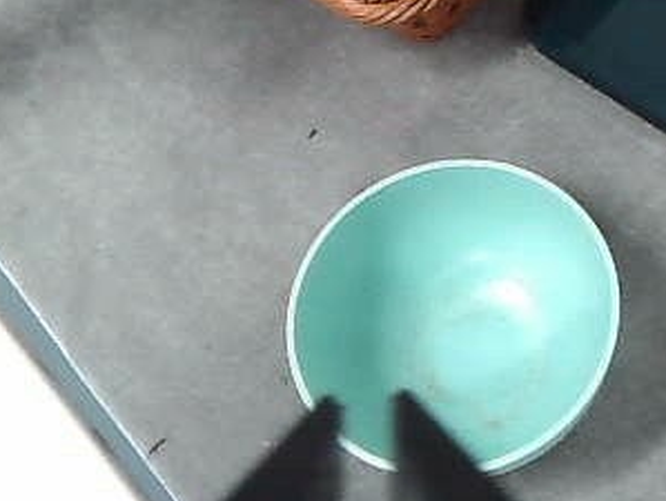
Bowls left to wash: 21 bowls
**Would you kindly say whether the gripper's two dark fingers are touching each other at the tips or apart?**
Apart at the tips.

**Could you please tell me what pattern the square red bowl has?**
The bowl is round and mint green, with no pattern.

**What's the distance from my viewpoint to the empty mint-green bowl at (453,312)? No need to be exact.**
Approximately 41 cm.

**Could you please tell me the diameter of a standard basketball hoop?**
About 46 cm (18 inches).

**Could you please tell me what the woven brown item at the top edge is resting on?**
The woven brown item is resting on the grey surface.

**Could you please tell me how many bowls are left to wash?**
21 bowls

